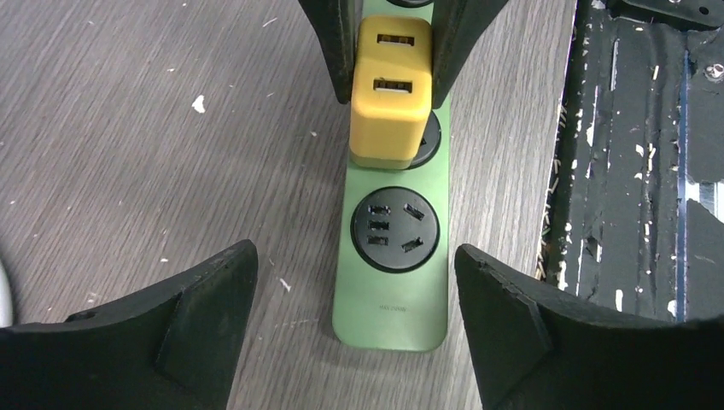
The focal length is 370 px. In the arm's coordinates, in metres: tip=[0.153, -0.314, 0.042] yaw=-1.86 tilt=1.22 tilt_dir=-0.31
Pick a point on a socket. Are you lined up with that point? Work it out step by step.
Socket: pixel (395, 224)
Spot straight below the gripper: (355, 251)
Offset right in the image ≈ 0.016 m
Offset up in the image ≈ 0.010 m
Image right, in the arm's axes = (cos(yaw), sin(yaw)) = (cos(-1.86), sin(-1.86)) = (-0.285, -0.958)
Image up, in the arm's axes = (-sin(yaw), cos(yaw)) = (0.958, -0.285)
Move = offset right · image right + offset up · image up = 0.016 · (-0.285, -0.958) + 0.010 · (0.958, -0.285) = (0.005, -0.018) m
Goal = tip + move = (0.153, -0.314) + (0.005, -0.018) = (0.158, -0.332) m
Length of the move = √(0.005² + (-0.018)²) = 0.019 m
Lined up (within 0.02 m)? 0.019 < 0.02, so yes
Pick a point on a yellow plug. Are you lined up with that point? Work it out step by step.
Yellow plug: pixel (393, 66)
Spot straight below the gripper: (355, 251)
Offset right in the image ≈ 0.011 m
Offset up in the image ≈ 0.050 m
Image right, in the arm's axes = (cos(yaw), sin(yaw)) = (cos(-1.86), sin(-1.86)) = (-0.285, -0.958)
Image up, in the arm's axes = (-sin(yaw), cos(yaw)) = (0.958, -0.285)
Move = offset right · image right + offset up · image up = 0.011 · (-0.285, -0.958) + 0.050 · (0.958, -0.285) = (0.045, -0.025) m
Goal = tip + move = (0.153, -0.314) + (0.045, -0.025) = (0.198, -0.339) m
Length of the move = √(0.045² + (-0.025)²) = 0.051 m
Lined up (within 0.02 m)? 0.051 ≥ 0.02, so no
